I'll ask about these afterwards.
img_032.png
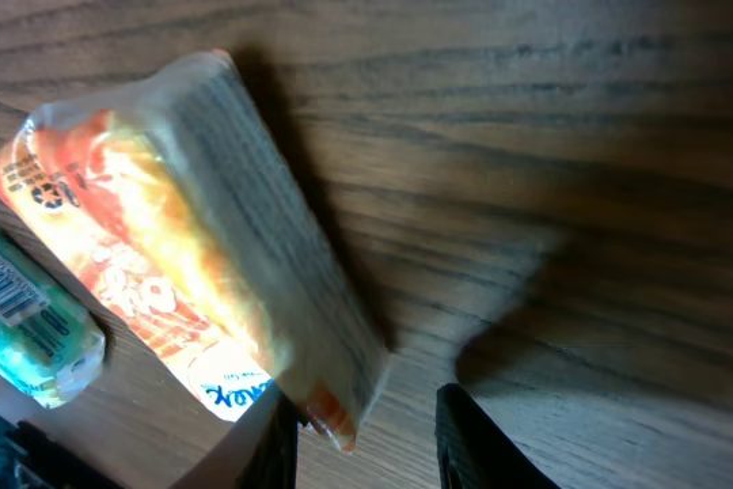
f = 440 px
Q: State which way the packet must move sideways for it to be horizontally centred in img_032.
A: Right
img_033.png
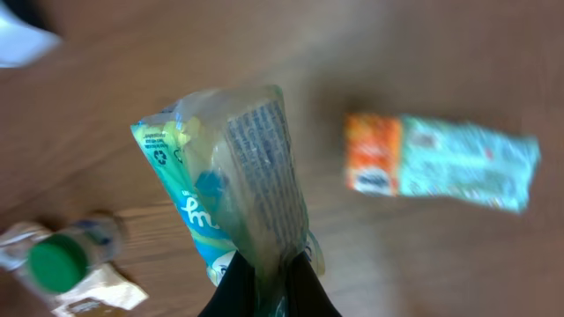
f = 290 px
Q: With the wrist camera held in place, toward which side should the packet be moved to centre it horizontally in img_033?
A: Left
